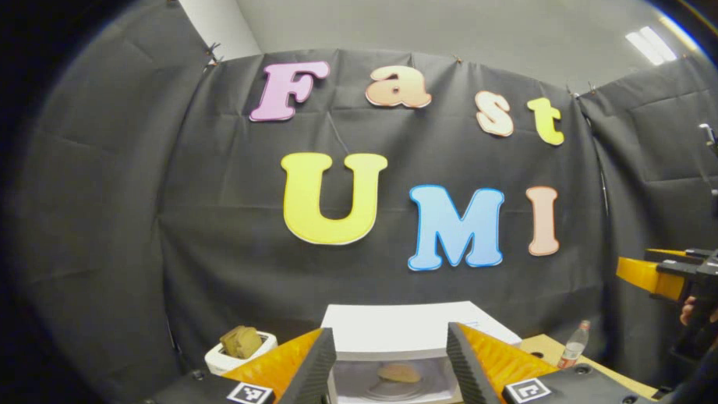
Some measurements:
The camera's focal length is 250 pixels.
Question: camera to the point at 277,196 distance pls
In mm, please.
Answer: Approximately 808 mm

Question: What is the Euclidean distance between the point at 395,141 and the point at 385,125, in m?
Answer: Approximately 0.084 m

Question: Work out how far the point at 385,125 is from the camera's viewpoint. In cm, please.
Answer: Approximately 88.2 cm

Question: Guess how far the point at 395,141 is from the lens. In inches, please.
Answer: Approximately 34.3 in

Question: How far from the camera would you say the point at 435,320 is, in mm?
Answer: Approximately 522 mm

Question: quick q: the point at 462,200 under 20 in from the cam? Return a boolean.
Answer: False

